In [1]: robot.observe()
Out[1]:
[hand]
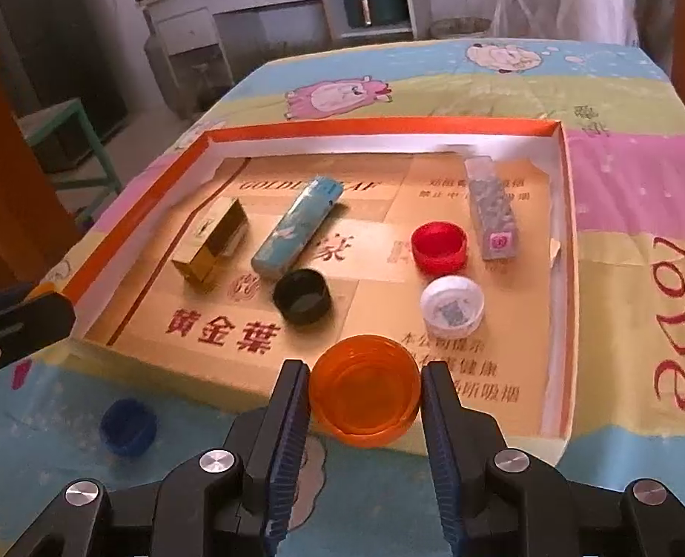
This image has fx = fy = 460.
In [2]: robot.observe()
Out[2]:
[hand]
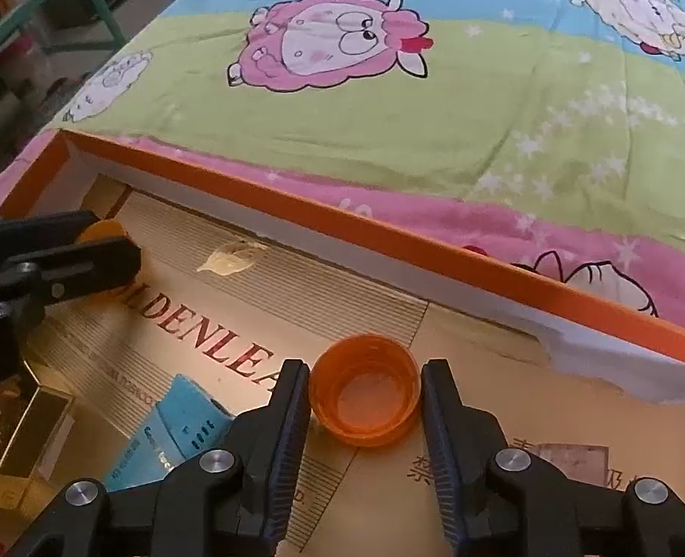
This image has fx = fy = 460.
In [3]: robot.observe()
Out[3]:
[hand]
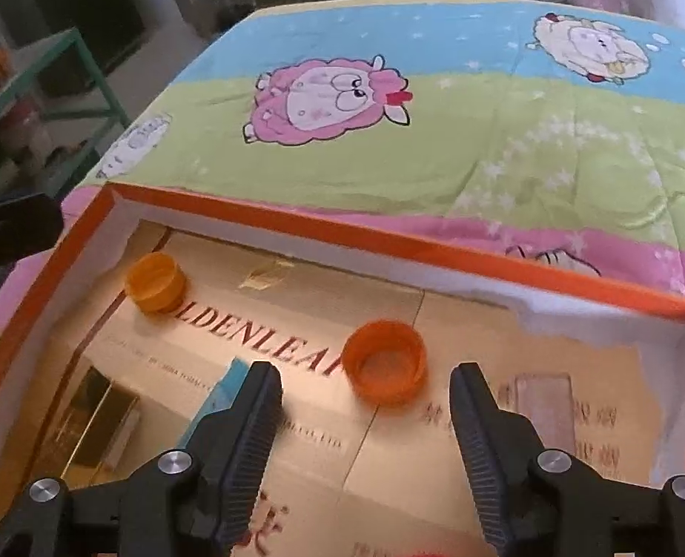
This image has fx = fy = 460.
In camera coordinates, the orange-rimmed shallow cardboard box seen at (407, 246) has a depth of 6.6in.
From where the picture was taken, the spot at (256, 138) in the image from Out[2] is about 7.8in away.
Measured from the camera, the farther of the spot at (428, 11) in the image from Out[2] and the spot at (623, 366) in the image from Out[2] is the spot at (428, 11) in the image from Out[2].
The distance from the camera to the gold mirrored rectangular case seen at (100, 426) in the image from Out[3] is 6.6in.
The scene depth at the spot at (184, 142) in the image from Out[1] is 18.4in.
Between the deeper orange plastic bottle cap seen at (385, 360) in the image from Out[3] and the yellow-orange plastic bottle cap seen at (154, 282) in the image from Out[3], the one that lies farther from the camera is the yellow-orange plastic bottle cap.
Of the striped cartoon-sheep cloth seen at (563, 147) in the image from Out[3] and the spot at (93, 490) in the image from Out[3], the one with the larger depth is the striped cartoon-sheep cloth seen at (563, 147) in the image from Out[3].
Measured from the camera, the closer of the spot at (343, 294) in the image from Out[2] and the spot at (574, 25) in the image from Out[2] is the spot at (343, 294) in the image from Out[2].
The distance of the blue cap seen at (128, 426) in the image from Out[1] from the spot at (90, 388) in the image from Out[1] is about 2.1in.
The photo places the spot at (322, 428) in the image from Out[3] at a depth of 6.3in.
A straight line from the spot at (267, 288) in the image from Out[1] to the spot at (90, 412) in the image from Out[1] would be 5.2in long.
